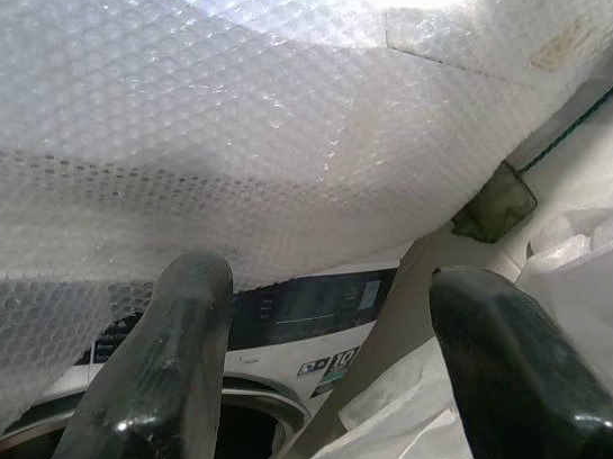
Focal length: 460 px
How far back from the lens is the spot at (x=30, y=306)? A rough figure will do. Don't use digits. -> Two hundred seventy-eight millimetres
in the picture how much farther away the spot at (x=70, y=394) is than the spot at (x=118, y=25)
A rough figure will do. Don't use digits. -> One hundred fifty-six millimetres
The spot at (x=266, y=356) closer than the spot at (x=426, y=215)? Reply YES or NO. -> NO
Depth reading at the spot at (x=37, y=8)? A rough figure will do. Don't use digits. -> One hundred eighty millimetres
